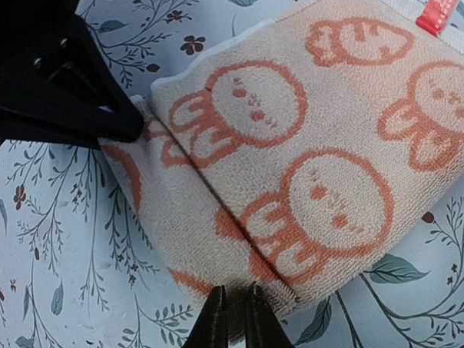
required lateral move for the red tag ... right
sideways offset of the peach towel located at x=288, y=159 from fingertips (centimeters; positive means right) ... 2
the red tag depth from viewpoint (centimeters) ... 10
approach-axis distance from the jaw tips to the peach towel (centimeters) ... 4
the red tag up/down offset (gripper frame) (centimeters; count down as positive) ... -12
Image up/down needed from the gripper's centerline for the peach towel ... up
